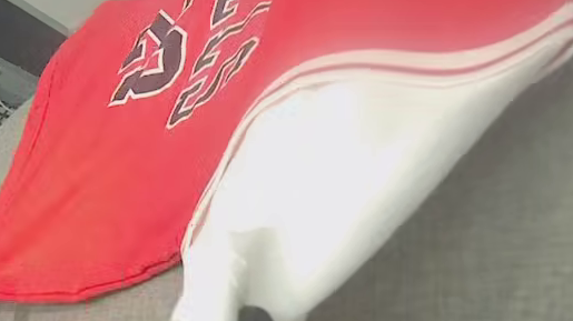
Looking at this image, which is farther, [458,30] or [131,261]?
[131,261]

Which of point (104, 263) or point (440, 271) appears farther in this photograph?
point (104, 263)

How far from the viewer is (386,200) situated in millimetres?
136

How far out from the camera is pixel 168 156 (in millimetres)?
288

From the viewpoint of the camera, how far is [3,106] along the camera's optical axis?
1.23 meters

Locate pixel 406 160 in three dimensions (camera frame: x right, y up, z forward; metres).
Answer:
(0.029, 0.000, 0.139)

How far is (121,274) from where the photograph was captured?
0.27 m

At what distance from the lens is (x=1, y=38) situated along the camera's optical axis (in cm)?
124.5

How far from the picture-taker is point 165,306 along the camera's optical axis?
23.5 cm

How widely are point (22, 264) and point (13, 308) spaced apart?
0.106 ft

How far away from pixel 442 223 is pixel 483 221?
0.040 feet

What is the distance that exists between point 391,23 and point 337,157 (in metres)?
0.05

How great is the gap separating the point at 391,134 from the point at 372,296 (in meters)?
0.05

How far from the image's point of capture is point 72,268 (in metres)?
0.30

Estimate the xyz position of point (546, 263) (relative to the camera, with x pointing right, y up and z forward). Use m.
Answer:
(0.065, -0.026, 0.144)

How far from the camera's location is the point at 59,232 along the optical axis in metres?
0.34

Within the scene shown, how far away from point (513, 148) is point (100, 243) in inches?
8.52

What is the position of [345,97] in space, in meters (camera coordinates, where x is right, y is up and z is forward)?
(0.016, 0.017, 0.157)

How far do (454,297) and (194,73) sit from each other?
0.20 m

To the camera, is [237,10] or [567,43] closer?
[567,43]

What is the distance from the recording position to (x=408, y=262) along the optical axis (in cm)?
16.8
